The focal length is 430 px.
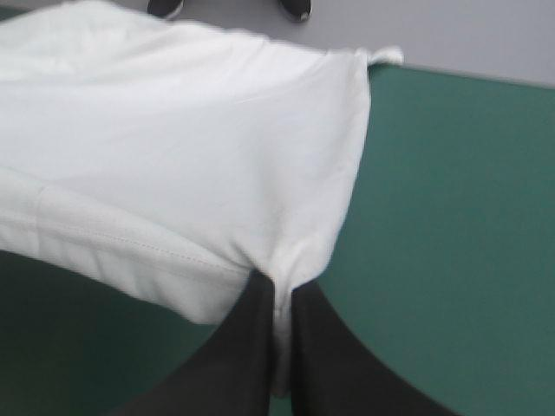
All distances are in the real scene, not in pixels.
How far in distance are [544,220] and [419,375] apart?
0.620 feet

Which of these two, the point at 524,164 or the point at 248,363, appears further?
the point at 524,164

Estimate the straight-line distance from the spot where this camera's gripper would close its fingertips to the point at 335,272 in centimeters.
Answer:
28.2

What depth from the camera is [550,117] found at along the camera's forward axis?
449 mm

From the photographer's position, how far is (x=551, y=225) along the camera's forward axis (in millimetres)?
405

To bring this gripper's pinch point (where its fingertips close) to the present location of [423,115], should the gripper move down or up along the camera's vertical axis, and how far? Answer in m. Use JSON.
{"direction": "up", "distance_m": 0.108}

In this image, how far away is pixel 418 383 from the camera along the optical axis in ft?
1.183

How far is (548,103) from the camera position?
1.492 ft

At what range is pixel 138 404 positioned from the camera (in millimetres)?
60

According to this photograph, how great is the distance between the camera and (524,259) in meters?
0.395

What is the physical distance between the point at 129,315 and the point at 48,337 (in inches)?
2.86

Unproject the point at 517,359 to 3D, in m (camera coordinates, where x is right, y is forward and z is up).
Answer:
(0.203, 0.364, -0.145)

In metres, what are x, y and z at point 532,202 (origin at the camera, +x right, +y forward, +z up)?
(0.245, 0.415, -0.014)

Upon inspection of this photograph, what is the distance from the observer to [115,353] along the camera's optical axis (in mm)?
377

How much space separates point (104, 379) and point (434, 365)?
11.05 inches

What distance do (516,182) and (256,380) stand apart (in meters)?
0.428

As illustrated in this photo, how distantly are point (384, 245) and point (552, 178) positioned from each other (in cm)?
18.1

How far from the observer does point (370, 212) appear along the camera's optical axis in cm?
41.6

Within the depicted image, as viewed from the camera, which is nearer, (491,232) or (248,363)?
(248,363)

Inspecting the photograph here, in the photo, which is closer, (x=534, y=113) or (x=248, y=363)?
(x=248, y=363)

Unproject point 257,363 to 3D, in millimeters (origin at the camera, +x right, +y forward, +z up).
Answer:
(-3, 76, -31)

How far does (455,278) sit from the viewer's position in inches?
15.38

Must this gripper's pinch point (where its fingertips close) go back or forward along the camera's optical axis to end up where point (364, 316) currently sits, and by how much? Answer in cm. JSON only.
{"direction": "forward", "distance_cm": 25.9}

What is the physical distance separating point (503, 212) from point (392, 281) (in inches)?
5.04

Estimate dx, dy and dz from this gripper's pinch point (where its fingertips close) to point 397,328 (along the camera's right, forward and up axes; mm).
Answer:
(104, 255, -91)
